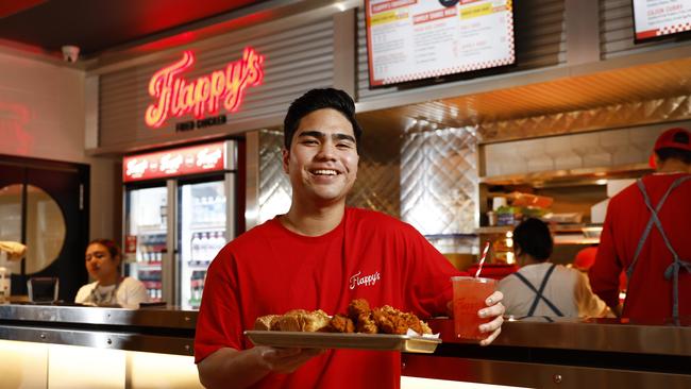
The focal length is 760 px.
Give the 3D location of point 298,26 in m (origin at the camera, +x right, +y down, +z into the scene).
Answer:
(-0.36, -1.29, 5.86)

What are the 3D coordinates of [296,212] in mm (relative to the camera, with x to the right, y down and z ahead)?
(-128, 45, 1976)

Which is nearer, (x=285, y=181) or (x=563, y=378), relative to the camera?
(x=563, y=378)

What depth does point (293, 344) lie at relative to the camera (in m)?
1.54

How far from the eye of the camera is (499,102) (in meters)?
5.10

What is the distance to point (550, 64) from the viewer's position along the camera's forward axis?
4527mm

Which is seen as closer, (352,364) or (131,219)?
(352,364)

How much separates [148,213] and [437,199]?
2.76 meters

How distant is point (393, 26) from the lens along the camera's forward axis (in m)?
5.01

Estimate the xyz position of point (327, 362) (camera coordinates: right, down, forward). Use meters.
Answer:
(-0.04, 0.41, 1.84)

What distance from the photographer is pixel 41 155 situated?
712 centimetres

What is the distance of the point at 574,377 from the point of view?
1.98 meters

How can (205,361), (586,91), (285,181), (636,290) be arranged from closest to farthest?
(205,361)
(636,290)
(586,91)
(285,181)

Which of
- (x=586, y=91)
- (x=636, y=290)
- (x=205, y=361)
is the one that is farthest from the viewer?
(x=586, y=91)

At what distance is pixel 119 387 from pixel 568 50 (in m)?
3.05

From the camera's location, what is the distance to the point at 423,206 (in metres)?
6.36

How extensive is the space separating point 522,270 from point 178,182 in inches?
154

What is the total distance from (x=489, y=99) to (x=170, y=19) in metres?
2.93

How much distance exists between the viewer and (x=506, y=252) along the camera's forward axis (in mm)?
5855

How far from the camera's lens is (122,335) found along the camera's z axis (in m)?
3.20

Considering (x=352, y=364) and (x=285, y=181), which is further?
(x=285, y=181)

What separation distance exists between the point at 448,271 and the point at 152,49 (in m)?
5.36

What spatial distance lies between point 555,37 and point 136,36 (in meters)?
3.94
